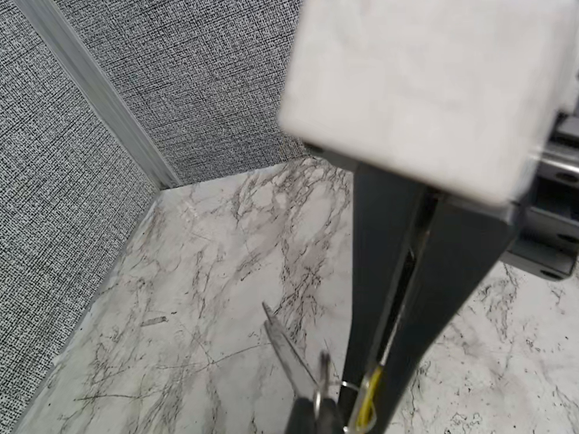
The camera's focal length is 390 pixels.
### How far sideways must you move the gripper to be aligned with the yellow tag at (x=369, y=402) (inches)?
0.7 in to the right

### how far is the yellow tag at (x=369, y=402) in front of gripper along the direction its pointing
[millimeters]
19 mm

